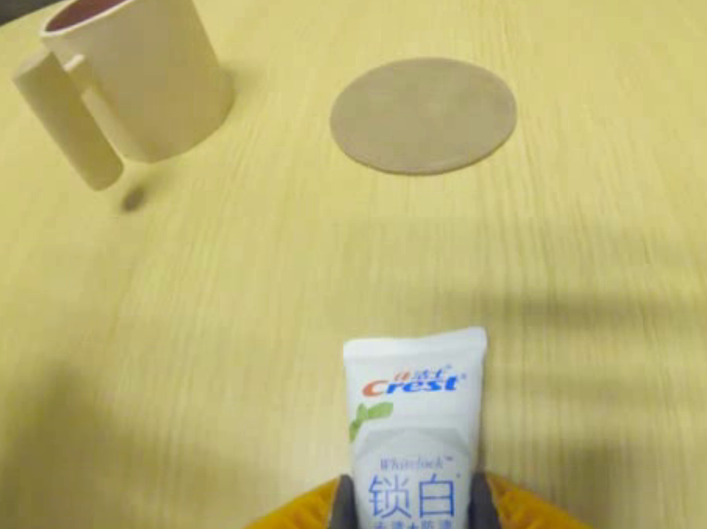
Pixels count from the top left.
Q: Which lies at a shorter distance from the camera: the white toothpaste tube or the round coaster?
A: The white toothpaste tube
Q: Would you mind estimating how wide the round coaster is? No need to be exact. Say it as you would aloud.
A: Ninety-one millimetres
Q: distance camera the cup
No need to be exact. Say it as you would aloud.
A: One hundred ninety-one millimetres
